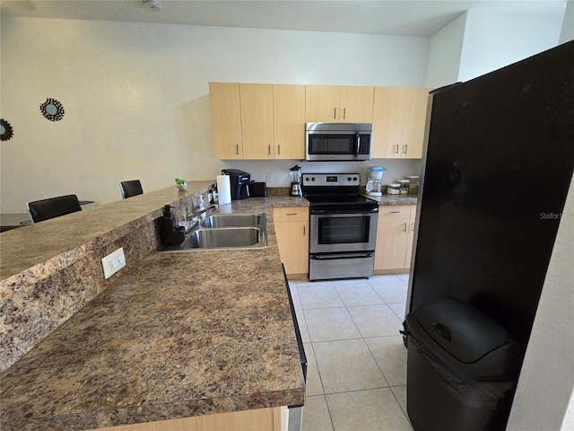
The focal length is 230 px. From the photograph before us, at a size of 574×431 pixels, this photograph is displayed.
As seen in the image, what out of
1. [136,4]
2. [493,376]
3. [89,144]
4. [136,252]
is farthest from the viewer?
[89,144]

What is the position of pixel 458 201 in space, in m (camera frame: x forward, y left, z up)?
(1.20, -0.88, 0.07)

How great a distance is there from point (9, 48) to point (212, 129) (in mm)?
2297

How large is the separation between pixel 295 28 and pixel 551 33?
2.70 meters

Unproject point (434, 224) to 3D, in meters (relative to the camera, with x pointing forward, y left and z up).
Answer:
(1.40, -0.88, -0.06)

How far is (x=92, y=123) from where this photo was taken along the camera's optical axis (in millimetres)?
2797

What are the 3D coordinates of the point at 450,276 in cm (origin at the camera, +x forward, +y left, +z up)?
(127, -89, -33)

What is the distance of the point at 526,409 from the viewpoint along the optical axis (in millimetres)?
798

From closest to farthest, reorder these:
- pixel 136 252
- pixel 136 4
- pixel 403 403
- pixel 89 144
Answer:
pixel 136 252 < pixel 403 403 < pixel 136 4 < pixel 89 144

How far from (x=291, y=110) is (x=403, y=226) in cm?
185

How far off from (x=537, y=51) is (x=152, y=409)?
418cm

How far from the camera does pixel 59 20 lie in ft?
8.30

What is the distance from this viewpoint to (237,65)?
2789 millimetres

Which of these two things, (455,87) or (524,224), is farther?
(455,87)

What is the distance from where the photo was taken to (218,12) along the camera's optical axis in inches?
93.9

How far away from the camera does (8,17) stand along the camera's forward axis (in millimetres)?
2480

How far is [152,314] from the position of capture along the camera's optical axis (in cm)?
73

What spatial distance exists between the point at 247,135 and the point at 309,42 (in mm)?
1374

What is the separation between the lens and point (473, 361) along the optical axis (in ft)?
2.78

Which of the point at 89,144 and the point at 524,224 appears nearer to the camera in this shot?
the point at 524,224

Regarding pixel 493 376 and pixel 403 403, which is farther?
pixel 403 403

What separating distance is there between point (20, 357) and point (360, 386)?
163 cm

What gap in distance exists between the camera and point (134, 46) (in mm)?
2656
